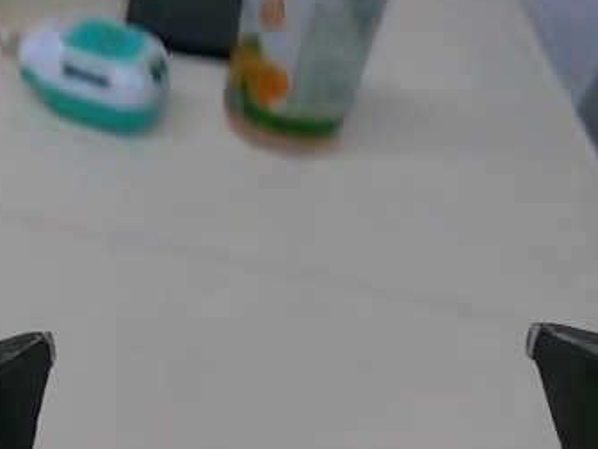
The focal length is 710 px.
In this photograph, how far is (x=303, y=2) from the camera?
1.060 ft

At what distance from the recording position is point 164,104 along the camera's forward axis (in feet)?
1.256

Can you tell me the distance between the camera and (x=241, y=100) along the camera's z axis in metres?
0.371

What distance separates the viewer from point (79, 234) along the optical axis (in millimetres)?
293

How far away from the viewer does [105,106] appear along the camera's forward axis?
337 millimetres

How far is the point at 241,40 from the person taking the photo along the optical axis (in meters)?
0.362

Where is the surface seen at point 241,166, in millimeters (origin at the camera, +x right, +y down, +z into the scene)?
(-30, -29, 363)

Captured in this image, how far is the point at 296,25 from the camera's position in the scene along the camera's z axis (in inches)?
12.95

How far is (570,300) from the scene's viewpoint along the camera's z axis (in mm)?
354

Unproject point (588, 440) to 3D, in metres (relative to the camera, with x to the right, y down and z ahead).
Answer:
(0.036, 0.027, 0.090)

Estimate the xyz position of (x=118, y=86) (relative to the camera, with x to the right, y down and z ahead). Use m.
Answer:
(-0.086, -0.066, 0.334)

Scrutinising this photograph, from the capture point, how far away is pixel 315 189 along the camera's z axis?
36.6cm
